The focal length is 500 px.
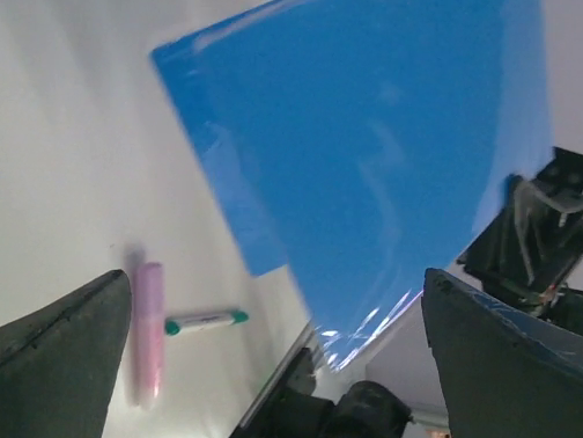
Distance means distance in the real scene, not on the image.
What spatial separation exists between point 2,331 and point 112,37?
31.8cm

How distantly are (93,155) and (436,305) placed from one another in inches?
11.31

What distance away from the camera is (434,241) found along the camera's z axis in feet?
0.86

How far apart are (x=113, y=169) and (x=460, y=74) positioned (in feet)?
0.82

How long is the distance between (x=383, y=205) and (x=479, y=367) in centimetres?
13.1

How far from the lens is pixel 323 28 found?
190 mm

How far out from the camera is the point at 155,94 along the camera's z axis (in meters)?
0.41

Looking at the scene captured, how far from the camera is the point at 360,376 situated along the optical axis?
0.90 metres

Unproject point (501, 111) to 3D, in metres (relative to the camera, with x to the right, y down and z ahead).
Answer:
(0.116, -0.059, 0.276)

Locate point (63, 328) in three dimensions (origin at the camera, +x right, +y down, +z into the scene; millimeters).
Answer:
(-47, 23, 101)

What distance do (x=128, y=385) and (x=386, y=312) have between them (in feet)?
0.78

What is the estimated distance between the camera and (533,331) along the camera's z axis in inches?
3.76

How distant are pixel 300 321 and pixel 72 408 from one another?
572mm

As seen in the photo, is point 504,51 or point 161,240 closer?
point 504,51

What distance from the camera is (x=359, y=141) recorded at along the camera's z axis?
0.704 feet

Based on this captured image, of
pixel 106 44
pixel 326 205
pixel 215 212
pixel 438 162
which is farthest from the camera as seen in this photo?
pixel 215 212

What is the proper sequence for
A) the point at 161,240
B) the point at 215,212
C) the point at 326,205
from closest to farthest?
the point at 326,205 → the point at 161,240 → the point at 215,212

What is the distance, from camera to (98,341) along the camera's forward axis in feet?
0.40

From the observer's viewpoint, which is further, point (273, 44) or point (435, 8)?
point (435, 8)

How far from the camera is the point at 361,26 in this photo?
20.1 cm

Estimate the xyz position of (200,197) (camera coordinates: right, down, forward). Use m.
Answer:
(-0.086, -0.020, 0.465)

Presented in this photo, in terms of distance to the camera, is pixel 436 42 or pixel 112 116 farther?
pixel 112 116

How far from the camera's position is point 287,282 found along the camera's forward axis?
632mm
